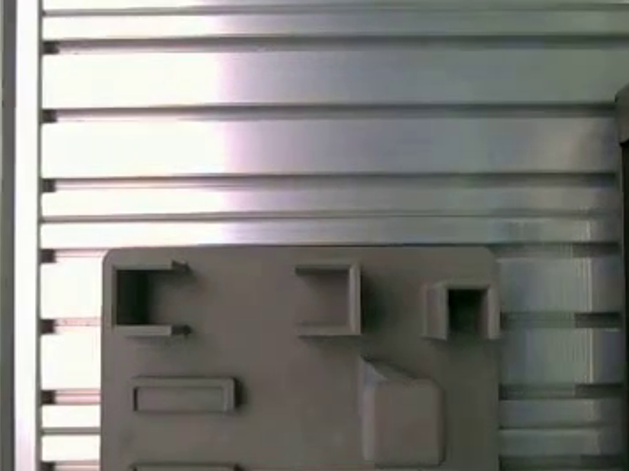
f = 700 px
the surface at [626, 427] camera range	0.369 m
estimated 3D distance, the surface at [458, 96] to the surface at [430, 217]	0.071 m
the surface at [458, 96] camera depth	0.403 m
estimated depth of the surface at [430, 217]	0.396 m
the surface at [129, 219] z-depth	0.397 m
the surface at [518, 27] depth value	0.407 m
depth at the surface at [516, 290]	0.392 m
